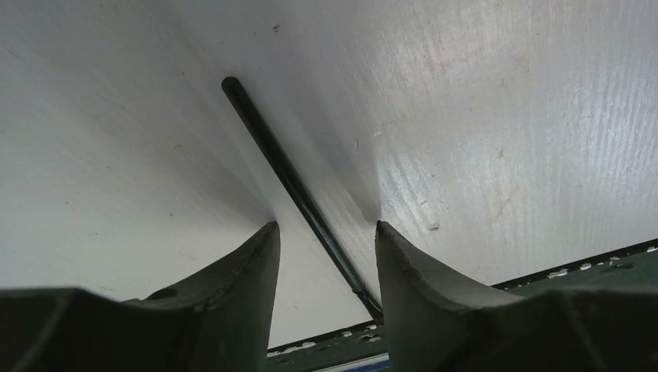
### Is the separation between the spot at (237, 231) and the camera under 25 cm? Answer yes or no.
Yes.

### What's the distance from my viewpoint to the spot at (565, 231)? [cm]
About 17 cm.

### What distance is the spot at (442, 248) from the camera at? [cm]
About 17 cm.

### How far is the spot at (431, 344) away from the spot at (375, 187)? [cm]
About 8 cm.

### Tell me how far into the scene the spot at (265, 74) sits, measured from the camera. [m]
About 0.10 m.

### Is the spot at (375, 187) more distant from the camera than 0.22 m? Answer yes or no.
No.

